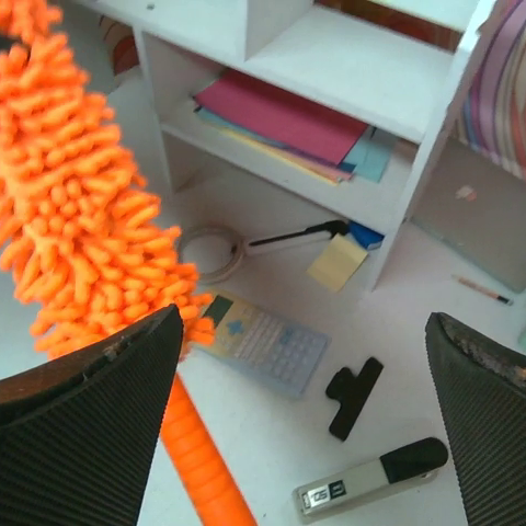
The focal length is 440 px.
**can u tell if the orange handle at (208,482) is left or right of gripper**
Left.

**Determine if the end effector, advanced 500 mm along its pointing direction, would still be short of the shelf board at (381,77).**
No.

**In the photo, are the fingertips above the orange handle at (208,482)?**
Yes.

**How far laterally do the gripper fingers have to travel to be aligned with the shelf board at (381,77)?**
Right by 3 in.

